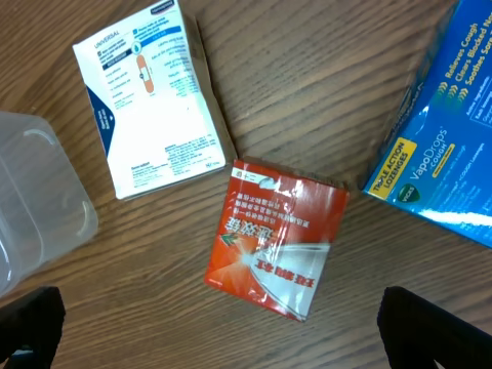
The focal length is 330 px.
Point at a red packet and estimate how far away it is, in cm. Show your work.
Position in the image: (282, 214)
Opposite edges: (255, 302), (292, 175)
Span in the image = √((292 - 255)² + (302 - 175)²) = 132 px
True span ≈ 8.4 cm
Depth = focal length × true span / span in the image = 330 × 8.4 / 132 = 21.0 cm
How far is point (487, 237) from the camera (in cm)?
17.2
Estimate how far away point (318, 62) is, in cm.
21.5
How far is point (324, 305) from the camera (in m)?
0.231
